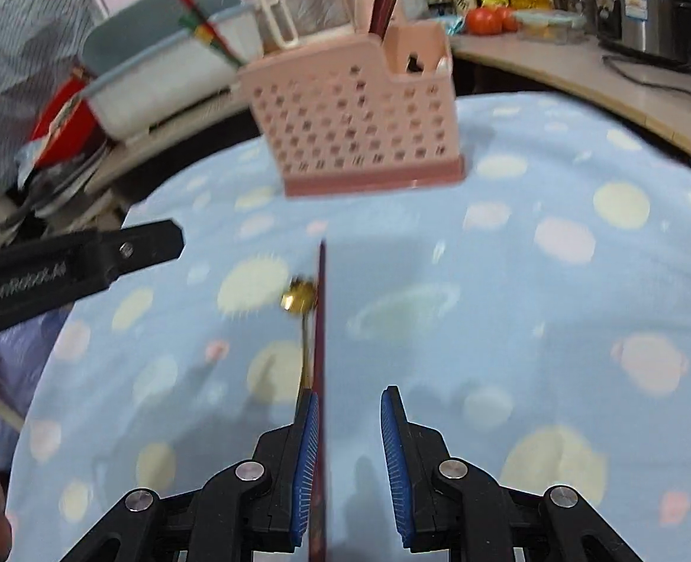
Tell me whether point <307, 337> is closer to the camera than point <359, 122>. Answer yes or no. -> yes
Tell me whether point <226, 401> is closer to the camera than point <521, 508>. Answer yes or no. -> no
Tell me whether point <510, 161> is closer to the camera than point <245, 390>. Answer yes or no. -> no
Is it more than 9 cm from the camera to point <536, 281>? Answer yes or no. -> yes
